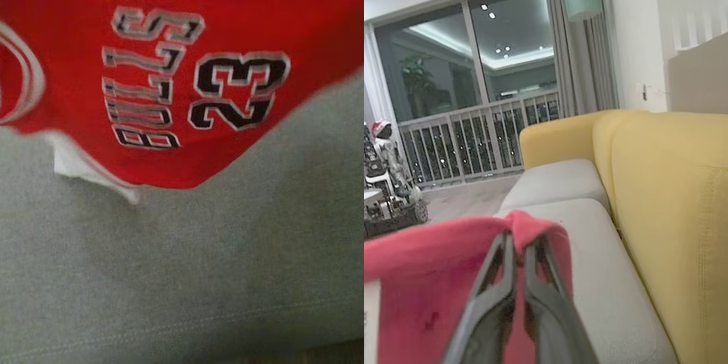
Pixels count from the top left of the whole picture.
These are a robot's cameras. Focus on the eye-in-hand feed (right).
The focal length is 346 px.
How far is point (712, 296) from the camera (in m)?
0.495
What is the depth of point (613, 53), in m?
3.203
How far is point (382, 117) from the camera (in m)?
4.040
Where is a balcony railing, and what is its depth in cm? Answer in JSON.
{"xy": [479, 140], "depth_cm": 400.1}
